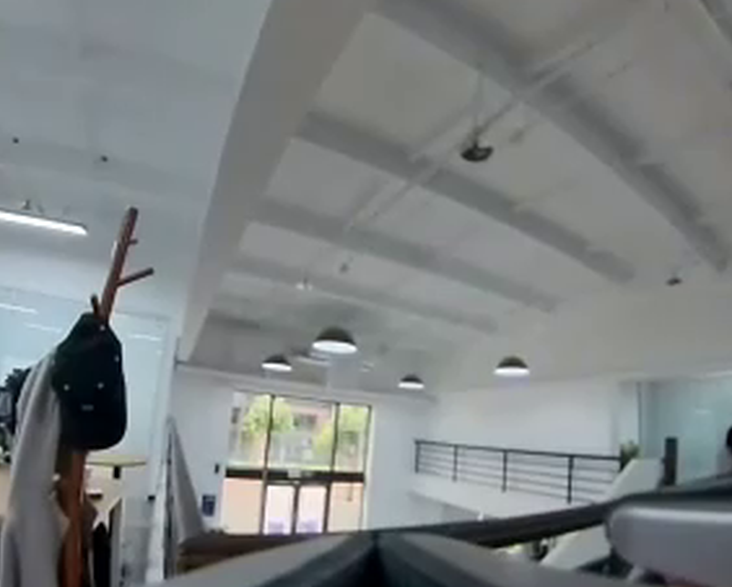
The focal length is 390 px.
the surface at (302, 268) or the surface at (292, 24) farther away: surface at (302, 268)
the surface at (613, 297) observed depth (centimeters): 536
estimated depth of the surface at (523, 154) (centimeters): 322
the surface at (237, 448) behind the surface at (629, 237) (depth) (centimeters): 114
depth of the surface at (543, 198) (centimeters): 380
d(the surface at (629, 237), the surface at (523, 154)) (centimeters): 210
